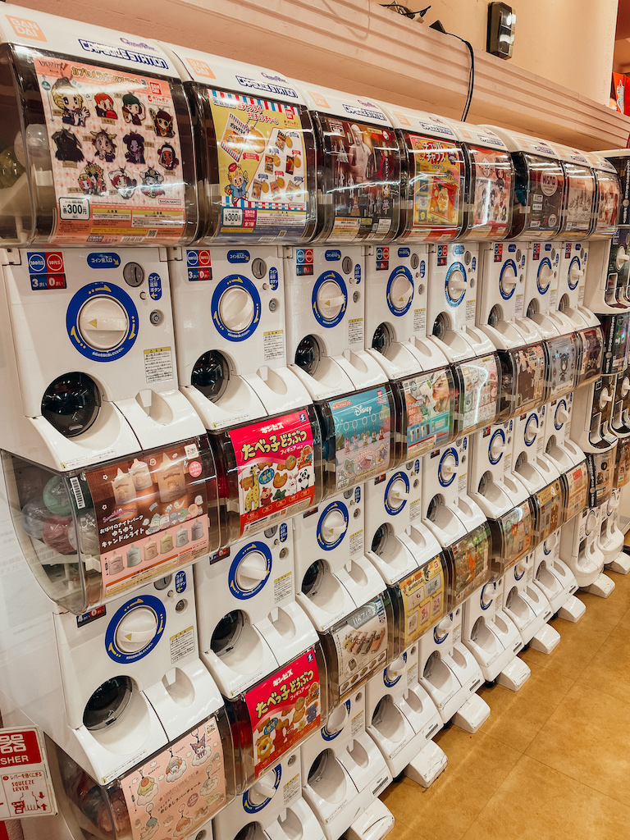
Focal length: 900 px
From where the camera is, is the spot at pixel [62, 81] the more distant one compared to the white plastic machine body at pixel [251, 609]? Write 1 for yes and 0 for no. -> 0
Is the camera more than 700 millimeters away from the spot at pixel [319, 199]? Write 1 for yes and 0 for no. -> 1
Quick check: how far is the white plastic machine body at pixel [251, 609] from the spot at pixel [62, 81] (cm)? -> That's roughly 94.5 centimeters.
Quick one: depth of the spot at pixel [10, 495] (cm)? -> That's 137.7 centimeters.
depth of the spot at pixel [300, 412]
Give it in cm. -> I'd estimate 152.6 centimeters.
